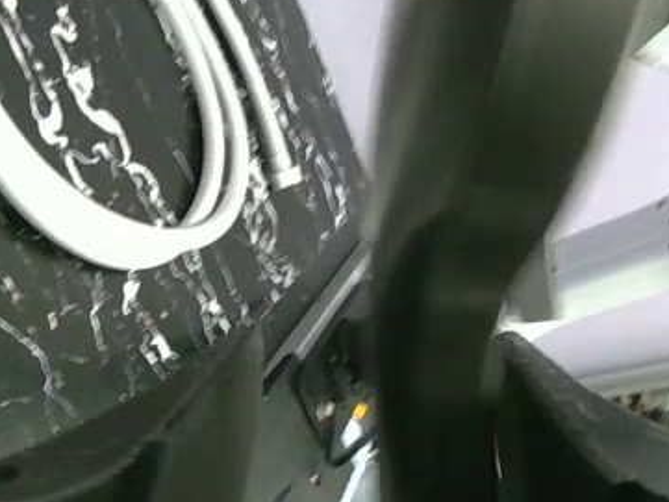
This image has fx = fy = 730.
Camera distance of the white hose seen at (130, 241)? Round it.
About 41 centimetres from the camera.

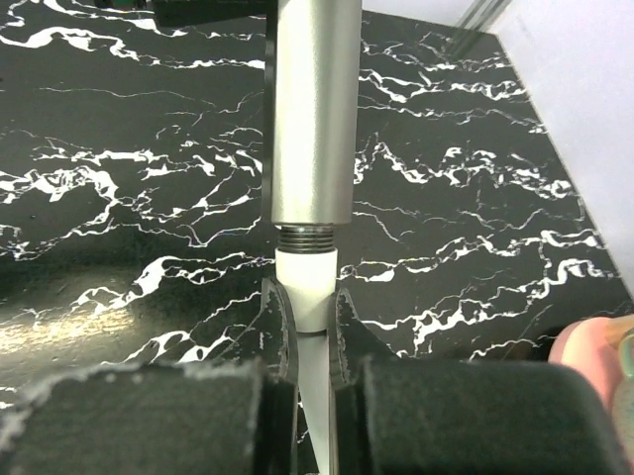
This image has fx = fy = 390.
Camera distance of the surface at (40, 345)? Round it.
About 23 centimetres from the camera.

